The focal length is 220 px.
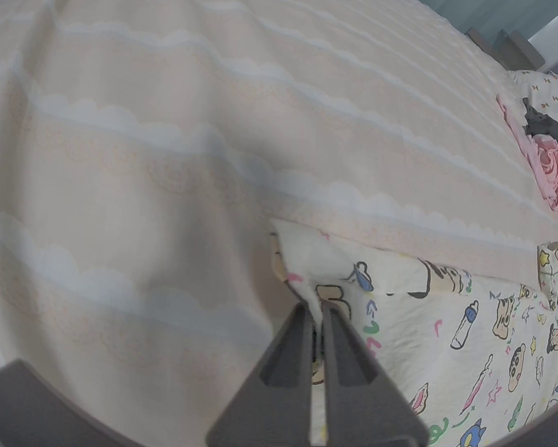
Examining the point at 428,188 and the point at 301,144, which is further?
the point at 428,188

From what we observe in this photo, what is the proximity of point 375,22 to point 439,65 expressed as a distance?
0.135 meters

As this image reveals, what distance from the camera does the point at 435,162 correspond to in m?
0.155

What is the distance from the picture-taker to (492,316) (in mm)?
120

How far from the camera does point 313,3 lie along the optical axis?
0.182 metres

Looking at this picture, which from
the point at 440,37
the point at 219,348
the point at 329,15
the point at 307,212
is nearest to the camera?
the point at 219,348

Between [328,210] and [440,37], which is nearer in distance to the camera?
[328,210]

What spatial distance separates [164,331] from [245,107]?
0.120 meters

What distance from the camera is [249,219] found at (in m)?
0.101

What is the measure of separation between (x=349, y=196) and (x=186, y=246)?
0.089m

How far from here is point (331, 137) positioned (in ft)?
0.424

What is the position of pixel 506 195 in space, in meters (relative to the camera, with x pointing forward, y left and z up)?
(0.184, -0.292, 0.025)

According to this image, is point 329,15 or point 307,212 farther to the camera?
point 329,15

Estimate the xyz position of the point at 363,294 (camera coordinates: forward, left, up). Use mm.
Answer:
(96, -38, -34)

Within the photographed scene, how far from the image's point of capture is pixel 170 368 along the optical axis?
0.262 feet

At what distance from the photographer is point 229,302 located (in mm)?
90

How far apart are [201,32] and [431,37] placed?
1.610 feet

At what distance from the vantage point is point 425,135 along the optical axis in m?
0.161

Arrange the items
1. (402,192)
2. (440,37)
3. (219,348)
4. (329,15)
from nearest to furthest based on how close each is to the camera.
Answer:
(219,348)
(402,192)
(329,15)
(440,37)

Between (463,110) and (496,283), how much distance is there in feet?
0.808

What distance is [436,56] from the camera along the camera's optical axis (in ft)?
0.804

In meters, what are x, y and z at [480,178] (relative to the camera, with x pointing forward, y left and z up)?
(0.173, -0.224, 0.043)

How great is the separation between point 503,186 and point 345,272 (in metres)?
0.286
